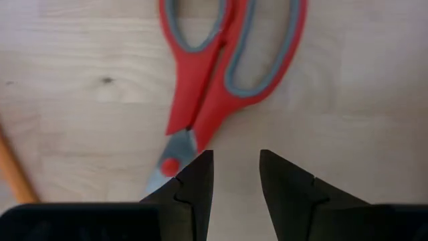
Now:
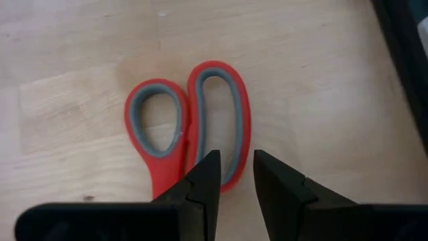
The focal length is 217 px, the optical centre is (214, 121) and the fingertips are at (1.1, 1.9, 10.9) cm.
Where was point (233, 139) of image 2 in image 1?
[273, 55]
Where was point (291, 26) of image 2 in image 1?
out of view
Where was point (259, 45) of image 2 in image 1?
out of view
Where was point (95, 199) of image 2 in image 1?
[116, 83]
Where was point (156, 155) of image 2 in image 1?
[187, 50]
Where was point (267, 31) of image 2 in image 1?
out of view
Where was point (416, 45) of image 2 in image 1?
out of view
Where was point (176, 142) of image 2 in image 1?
[212, 39]
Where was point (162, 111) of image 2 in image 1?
[202, 3]
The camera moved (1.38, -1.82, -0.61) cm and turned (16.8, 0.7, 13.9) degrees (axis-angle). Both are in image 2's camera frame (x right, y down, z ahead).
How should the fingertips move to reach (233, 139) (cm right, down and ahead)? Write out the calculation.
Same point in image 1: (273, 55)
Lens distortion: small
Corrected for the turn = (273, 55) rotated by (-16.8, -0.7, -13.9) degrees = (258, 109)
Shift in y = 109 - 139 = -30 px
Pixels from centre = 109 - 121 = -12 px
Depth = (focal length * move down - pixels from centre * move ahead) / shift = (217 * (-1.82) - (-12) * (-0.61)) / (-30) = (-394.94 - 7.32) / (-30) = -402.26 / (-30) = 13.4 cm
Right of the camera = (x - centre x) * depth / focal length = (233 - 214) * 13.4 / 217 = 1.2 cm
Down from the camera = (y - centre y) * depth / focal length = (139 - 121) * 13.4 / 217 = 1.1 cm
Offset = (right, down, depth) - fingertips = (1.2, 1.1, 13.4) - (1.1, 1.9, 10.9) = (0.1, -0.8, 2.5) cm
Between the fingers? no
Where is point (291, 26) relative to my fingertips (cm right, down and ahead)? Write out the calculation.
Same point in image 1: out of view, so can't triangulate
Depth by eye ≈ 13.7 cm
Right of the camera = (x - centre x) * depth / focal length = (291 - 214) * 13.7 / 217 = 4.9 cm
Down from the camera = (y - centre y) * depth / focal length = (26 - 121) * 13.7 / 217 = -6.0 cm
Offset = (right, down, depth) - fingertips = (4.9, -6.0, 13.7) - (1.1, 1.9, 10.9) = (3.8, -7.9, 2.8) cm
Between the fingers? no
